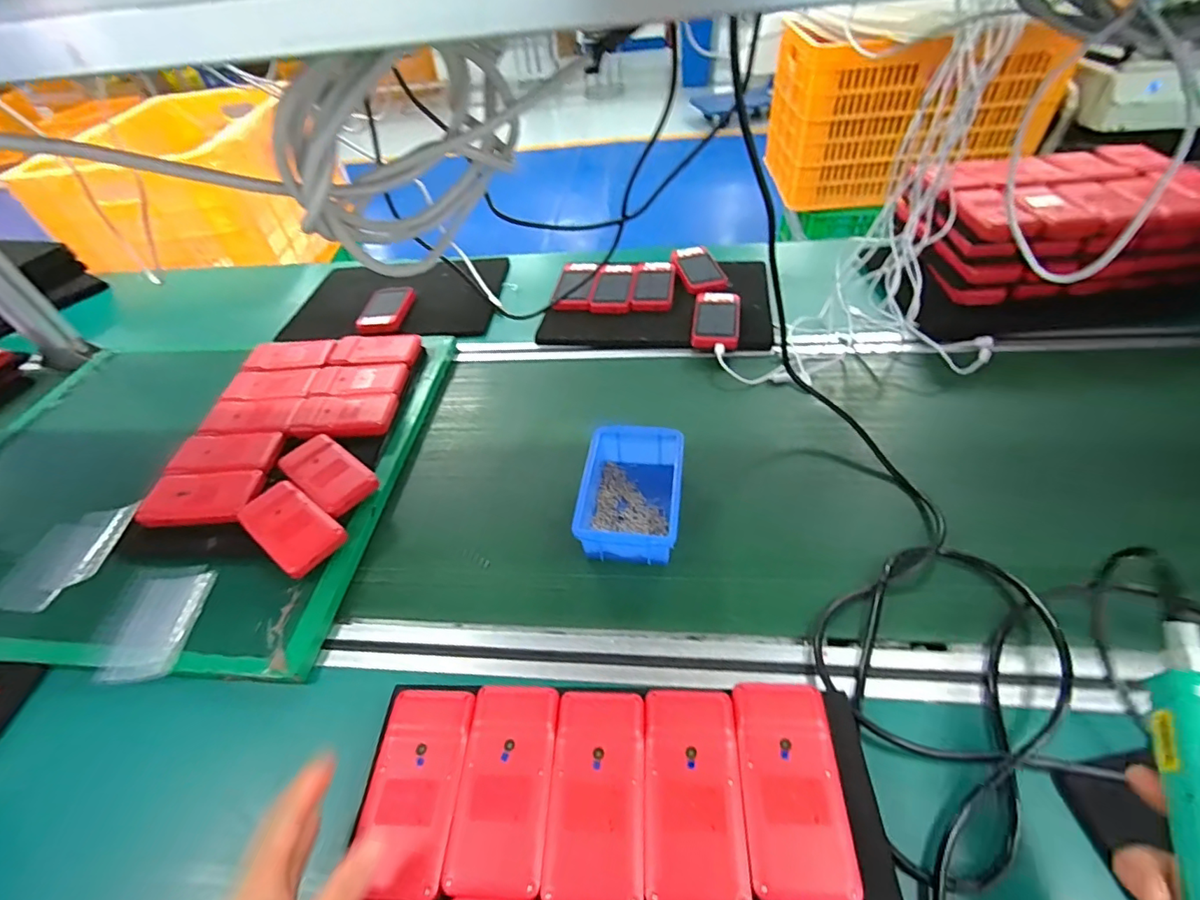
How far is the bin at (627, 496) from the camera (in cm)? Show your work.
Edges: (627, 425), (627, 561)
Real span ≈ 14.2 cm
Apparent span = 561 - 425 = 136 px
Focal length ≈ 520 px
Distance from the camera = focal length × real span / apparent span = 520 × 14.2 / 136 = 54.3 cm
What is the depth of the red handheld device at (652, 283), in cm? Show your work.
Edges: (652, 262), (652, 312)
Real span ≈ 8.0 cm
Apparent span = 312 - 262 = 50 px
Distance from the camera = focal length × real span / apparent span = 520 × 8.0 / 50 = 83.2 cm
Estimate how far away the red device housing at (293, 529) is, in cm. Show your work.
Edges: (260, 494), (325, 559)
Real span ≈ 9.6 cm
Apparent span = √((325 - 260)² + (559 - 494)²) = 92 px
Distance from the camera = focal length × real span / apparent span = 520 × 9.6 / 92 = 54.3 cm
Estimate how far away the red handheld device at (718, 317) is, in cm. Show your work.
Edges: (712, 292), (712, 350)
Real span ≈ 8.5 cm
Apparent span = 350 - 292 = 58 px
Distance from the camera = focal length × real span / apparent span = 520 × 8.5 / 58 = 76.2 cm
